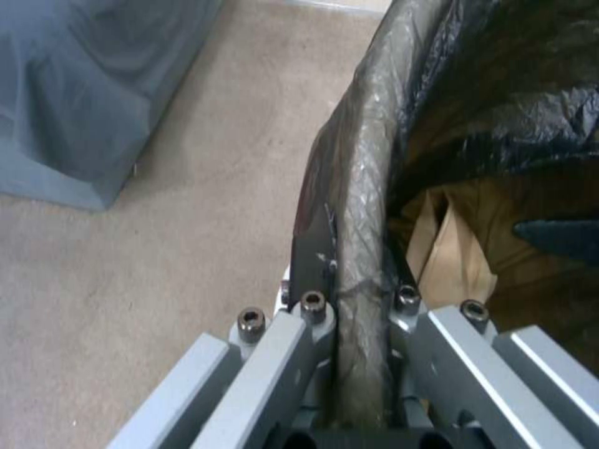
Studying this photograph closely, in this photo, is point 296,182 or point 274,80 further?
point 274,80

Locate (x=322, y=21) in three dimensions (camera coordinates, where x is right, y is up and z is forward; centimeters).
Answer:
(8.0, 52.8, 102.2)

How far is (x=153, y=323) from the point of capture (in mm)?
516

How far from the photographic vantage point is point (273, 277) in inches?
22.29

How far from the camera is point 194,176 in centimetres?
67.6

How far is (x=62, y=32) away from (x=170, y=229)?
29.0cm

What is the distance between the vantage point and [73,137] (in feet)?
1.496

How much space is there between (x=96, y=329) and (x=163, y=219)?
0.191m

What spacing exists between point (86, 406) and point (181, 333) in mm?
151

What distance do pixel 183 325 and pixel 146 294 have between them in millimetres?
88

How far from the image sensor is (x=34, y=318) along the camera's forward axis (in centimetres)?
51.3

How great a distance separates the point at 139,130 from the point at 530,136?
21.10 inches

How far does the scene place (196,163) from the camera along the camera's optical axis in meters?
0.695

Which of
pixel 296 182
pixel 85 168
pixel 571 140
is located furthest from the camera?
pixel 296 182

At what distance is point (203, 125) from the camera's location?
759 millimetres

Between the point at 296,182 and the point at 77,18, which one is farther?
the point at 296,182

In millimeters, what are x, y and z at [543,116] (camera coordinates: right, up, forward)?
(155, 54, 191)

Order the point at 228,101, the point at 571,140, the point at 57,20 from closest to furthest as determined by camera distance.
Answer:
the point at 571,140, the point at 57,20, the point at 228,101

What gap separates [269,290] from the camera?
0.552m

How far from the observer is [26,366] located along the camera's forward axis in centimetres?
47.7

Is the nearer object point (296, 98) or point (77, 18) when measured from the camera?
point (77, 18)

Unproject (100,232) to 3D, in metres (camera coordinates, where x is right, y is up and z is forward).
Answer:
(-0.394, -0.006, 0.599)

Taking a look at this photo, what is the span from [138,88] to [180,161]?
0.533 feet
